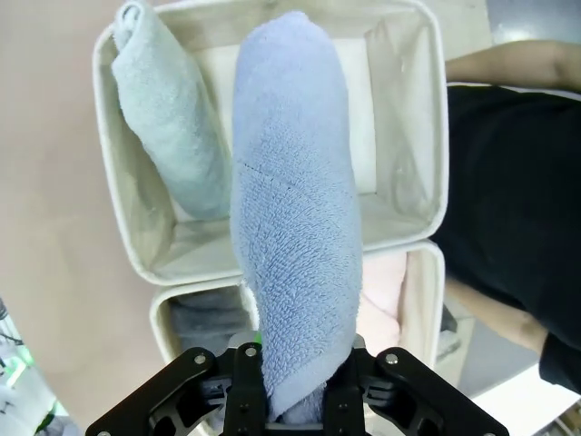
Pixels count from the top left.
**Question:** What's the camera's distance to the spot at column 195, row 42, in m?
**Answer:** About 0.291 meters.

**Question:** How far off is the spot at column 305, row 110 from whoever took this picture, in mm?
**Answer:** Close to 136 millimeters.

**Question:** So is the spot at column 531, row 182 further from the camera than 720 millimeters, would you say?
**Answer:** No

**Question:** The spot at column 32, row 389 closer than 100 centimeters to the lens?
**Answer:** Yes

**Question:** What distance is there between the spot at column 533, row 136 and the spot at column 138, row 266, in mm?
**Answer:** Looks like 432 millimeters.

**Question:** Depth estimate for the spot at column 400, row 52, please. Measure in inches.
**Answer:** Approximately 11.0 inches.

